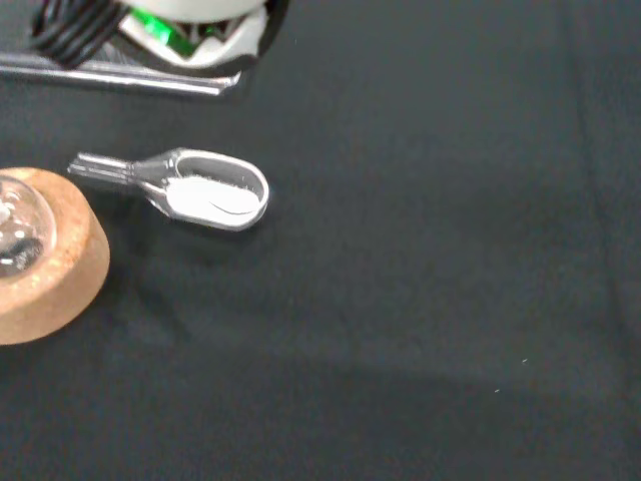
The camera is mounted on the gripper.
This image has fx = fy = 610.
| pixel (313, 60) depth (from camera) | 37 cm |
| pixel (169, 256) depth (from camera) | 29 cm |
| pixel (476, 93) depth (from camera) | 36 cm |
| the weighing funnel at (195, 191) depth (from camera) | 30 cm |
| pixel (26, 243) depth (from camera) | 26 cm |
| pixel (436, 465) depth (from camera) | 24 cm |
